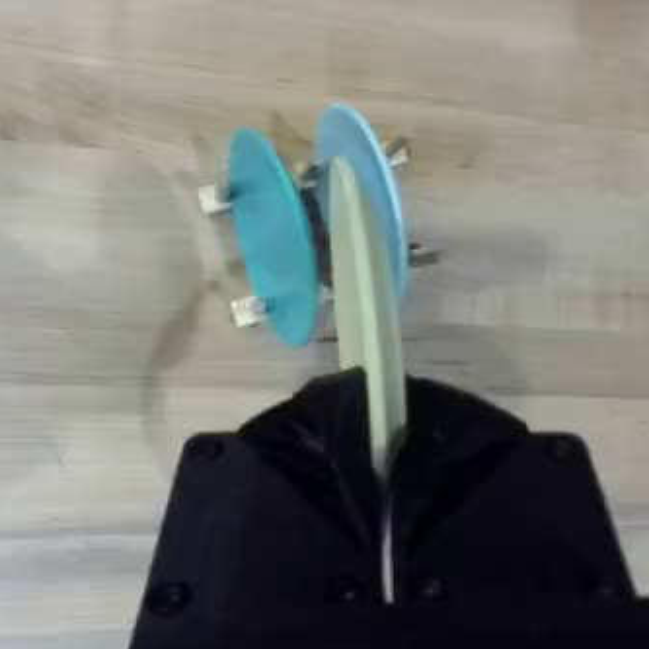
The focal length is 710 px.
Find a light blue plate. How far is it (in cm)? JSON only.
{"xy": [267, 213], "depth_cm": 36.2}
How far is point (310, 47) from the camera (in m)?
0.432
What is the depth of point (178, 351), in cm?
42.3
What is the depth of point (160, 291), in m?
0.419
